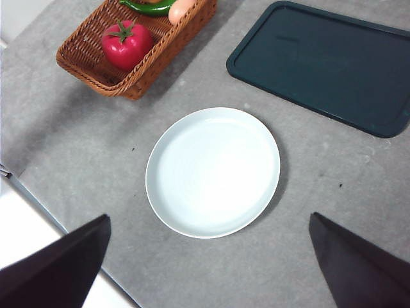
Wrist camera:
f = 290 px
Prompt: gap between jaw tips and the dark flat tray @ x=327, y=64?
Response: About 371mm straight-line.

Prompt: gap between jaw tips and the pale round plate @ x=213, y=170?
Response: About 274mm straight-line.

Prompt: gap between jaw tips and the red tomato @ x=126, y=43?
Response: About 415mm straight-line.

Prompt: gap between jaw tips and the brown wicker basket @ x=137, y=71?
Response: About 365mm straight-line.

